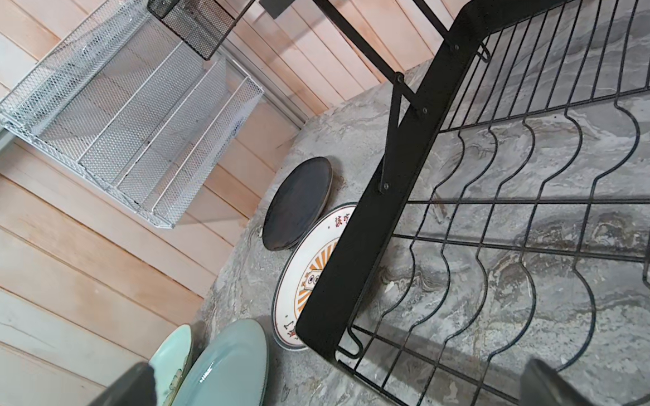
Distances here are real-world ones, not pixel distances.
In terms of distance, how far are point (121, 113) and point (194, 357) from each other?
15.85 inches

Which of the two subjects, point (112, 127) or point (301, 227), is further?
point (112, 127)

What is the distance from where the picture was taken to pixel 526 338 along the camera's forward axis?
254 millimetres

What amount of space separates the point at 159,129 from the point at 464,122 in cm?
53.6

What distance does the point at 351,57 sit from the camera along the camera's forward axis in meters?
0.716

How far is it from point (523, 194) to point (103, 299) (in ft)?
2.430

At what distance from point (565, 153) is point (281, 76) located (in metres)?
0.691

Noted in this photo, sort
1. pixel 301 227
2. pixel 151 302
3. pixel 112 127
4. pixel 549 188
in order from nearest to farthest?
pixel 549 188 < pixel 301 227 < pixel 112 127 < pixel 151 302

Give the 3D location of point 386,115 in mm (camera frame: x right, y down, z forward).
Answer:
(101, -138, 606)

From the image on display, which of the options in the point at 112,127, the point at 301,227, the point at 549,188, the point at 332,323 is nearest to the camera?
the point at 549,188

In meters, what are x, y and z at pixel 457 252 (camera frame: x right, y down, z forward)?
(0.119, 0.041, 0.338)

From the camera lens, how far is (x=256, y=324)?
19.73 inches

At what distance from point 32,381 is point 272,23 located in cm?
74.2

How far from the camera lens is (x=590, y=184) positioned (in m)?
0.272

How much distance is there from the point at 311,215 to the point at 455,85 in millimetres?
276

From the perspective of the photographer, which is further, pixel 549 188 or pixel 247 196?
pixel 247 196

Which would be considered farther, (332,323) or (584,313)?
(332,323)

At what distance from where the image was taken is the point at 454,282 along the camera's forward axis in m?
0.324

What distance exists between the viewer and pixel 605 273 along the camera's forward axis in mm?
237

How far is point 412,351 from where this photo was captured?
29.0 cm

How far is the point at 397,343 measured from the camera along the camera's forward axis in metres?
0.337

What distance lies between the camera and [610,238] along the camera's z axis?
0.801 ft

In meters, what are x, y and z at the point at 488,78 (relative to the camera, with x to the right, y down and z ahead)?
(0.197, -0.142, 0.434)
